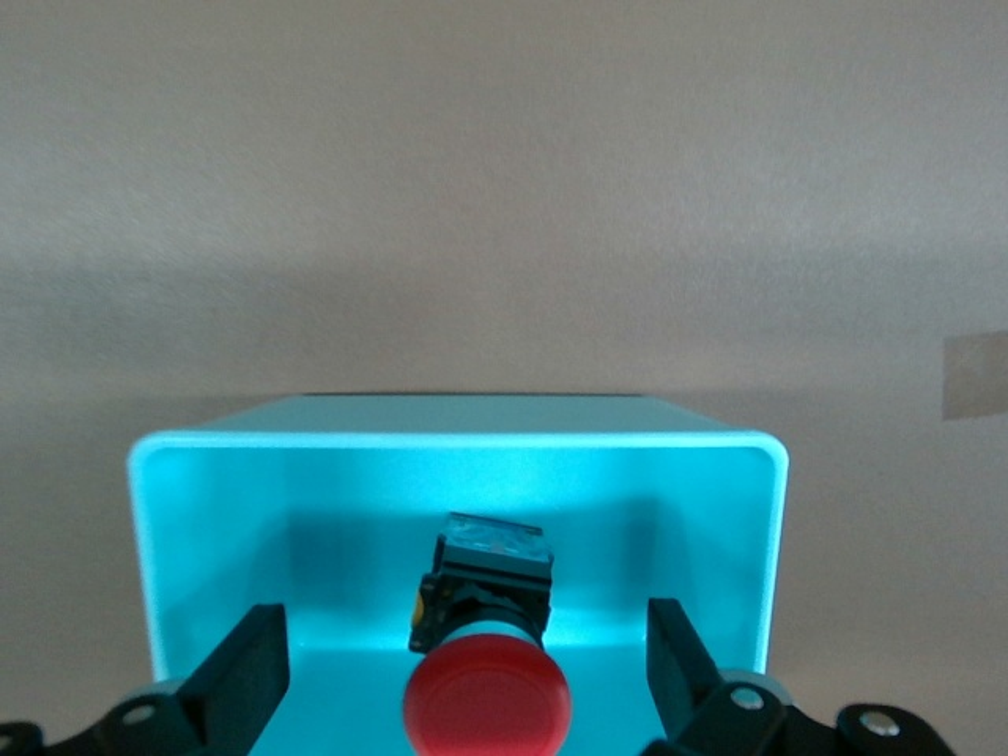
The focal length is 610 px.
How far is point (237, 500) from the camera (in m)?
0.169
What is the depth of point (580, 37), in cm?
18.0
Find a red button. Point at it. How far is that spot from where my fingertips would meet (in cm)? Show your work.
Where the fingertips would meet: pixel (470, 615), depth ≈ 16.4 cm
Red button: pixel (489, 693), depth ≈ 13.2 cm
Ahead = object depth - fingertip depth = 13.2 - 16.4 = -3.2 cm
Right of the fingertips ≈ 0.6 cm
Down from the fingertips ≈ 0.5 cm
Straight-line distance = √(ahead² + right² + down²) = √((-3.2)² + 0.6² + 0.5²) = 3.3 cm
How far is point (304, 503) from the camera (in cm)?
20.5
